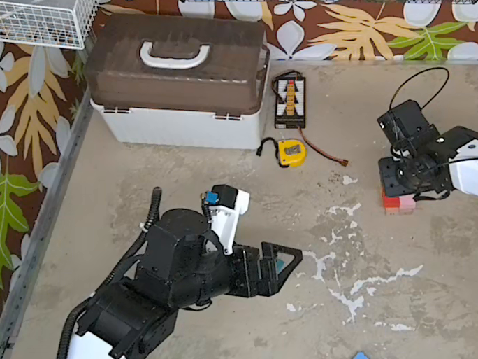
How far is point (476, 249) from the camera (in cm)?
93.7
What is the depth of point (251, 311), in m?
0.865
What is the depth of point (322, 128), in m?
1.109
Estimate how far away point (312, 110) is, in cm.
114.2
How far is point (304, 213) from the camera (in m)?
0.987
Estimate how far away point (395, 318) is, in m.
0.863
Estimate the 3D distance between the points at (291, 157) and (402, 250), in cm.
28.4
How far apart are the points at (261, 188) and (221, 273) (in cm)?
36.6
